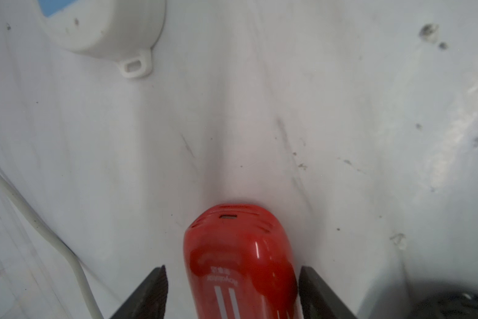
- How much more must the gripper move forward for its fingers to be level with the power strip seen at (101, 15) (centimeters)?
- Approximately 2.8 centimeters.
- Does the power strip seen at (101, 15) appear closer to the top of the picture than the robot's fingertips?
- Yes.
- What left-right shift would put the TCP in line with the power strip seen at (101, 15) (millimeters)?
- About 49 millimeters left.
